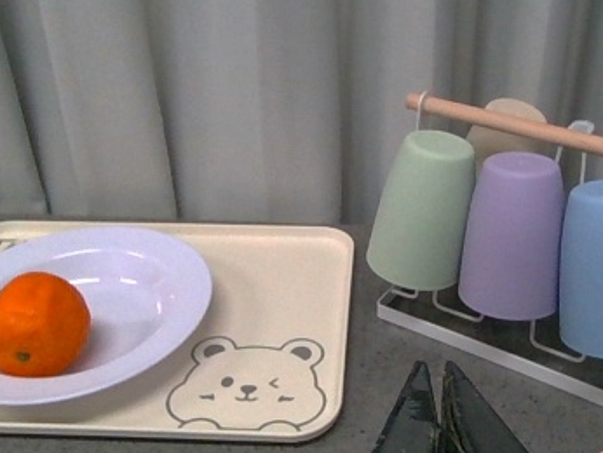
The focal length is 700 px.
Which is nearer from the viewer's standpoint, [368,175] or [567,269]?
[567,269]

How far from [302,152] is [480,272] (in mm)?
270

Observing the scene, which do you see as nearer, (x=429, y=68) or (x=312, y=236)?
(x=429, y=68)

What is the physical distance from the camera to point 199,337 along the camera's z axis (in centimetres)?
58.6

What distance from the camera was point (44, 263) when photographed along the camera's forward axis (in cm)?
65.7

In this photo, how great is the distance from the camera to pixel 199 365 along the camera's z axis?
0.56m

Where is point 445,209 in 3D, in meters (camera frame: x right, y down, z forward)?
(0.106, -0.012, 0.504)

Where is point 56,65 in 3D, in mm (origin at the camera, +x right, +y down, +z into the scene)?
(-227, -151, 666)

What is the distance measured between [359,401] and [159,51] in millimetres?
384

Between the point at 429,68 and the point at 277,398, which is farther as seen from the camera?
the point at 429,68

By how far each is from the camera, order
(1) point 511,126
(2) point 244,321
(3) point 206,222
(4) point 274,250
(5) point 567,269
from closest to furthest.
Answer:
(5) point 567,269 → (1) point 511,126 → (2) point 244,321 → (4) point 274,250 → (3) point 206,222

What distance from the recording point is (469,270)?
0.50m

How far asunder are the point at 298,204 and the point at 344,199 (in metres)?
0.05

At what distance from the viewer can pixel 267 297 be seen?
63.1cm

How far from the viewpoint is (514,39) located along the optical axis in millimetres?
643

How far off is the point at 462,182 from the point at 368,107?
0.22 metres

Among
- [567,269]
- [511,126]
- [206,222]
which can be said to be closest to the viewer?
[567,269]

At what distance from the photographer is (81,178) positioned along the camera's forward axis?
74.4 cm

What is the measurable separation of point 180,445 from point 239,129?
320 millimetres

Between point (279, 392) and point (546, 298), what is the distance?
0.680 ft

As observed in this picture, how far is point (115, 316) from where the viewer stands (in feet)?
2.02

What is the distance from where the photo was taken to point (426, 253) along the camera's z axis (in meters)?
0.52

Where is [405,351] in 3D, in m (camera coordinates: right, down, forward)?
(0.085, 0.101, 0.560)
